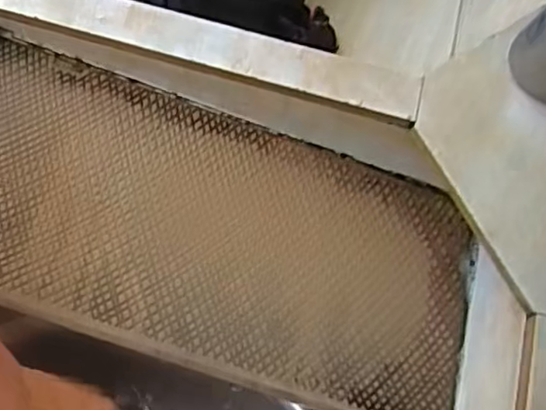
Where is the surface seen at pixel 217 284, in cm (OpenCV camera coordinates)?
(-4.4, 6.1, 45.7)

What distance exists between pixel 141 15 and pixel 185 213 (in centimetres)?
15.4

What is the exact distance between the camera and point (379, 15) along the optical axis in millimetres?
774

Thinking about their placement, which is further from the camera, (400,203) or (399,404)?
(400,203)

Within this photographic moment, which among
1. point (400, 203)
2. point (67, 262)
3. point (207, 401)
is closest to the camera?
point (67, 262)

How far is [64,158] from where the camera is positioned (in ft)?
1.460

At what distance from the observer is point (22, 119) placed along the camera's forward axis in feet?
1.447

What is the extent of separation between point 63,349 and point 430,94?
33.8 cm

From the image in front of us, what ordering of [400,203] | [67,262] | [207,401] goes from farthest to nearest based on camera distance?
1. [400,203]
2. [207,401]
3. [67,262]

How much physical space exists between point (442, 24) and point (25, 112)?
1.721 feet

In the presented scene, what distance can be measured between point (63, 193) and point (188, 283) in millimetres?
117

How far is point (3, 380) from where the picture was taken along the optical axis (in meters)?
0.354

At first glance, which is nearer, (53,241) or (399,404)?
(53,241)

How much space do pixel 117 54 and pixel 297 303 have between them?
24.0cm

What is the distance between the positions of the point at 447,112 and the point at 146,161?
8.89 inches

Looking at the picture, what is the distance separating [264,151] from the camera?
0.508 metres

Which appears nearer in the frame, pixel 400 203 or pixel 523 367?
pixel 523 367

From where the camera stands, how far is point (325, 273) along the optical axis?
0.493 m

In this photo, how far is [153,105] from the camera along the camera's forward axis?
19.10 inches

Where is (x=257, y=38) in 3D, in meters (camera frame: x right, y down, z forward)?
(-0.015, -0.125, 0.469)

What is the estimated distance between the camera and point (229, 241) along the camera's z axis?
471mm

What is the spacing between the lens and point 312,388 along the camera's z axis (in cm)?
45.7

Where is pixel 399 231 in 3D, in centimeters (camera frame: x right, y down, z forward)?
(9.9, 2.3, 52.7)
